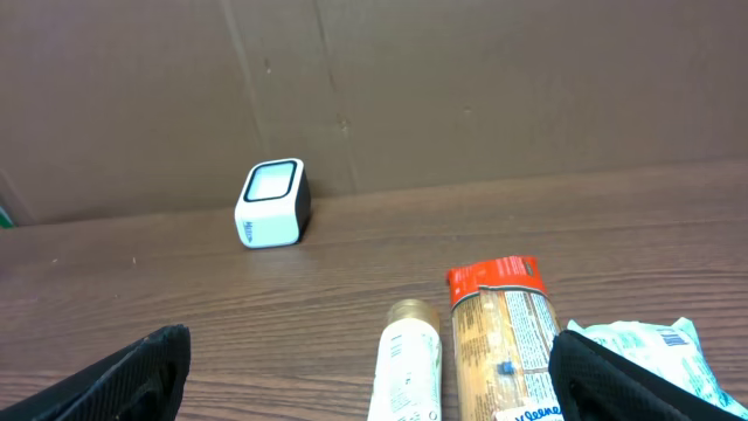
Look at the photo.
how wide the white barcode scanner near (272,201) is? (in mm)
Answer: 108 mm.
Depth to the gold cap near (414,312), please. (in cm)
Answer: 29.9 cm.
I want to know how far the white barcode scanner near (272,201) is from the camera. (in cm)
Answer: 52.9 cm.
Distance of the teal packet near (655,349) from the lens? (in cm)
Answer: 25.4 cm.
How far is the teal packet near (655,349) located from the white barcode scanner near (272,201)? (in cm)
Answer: 44.1 cm.
